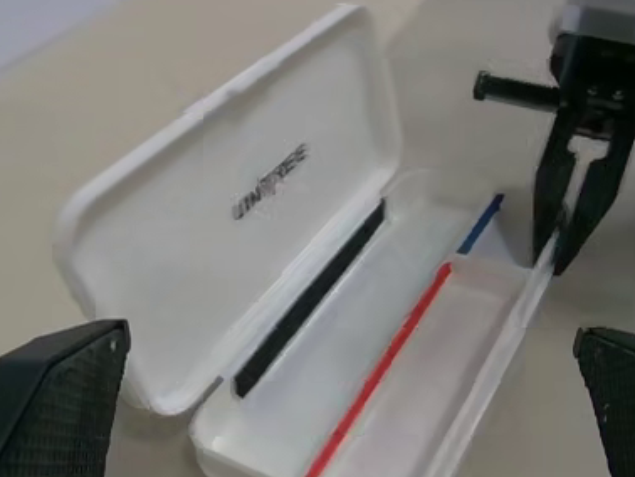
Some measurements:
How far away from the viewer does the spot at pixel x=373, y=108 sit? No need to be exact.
33 centimetres
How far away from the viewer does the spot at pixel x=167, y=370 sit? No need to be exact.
22 centimetres
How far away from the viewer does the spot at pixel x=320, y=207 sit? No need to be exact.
29 centimetres
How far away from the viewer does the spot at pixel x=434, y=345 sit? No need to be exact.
27 centimetres
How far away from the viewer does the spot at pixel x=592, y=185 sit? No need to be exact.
29 centimetres
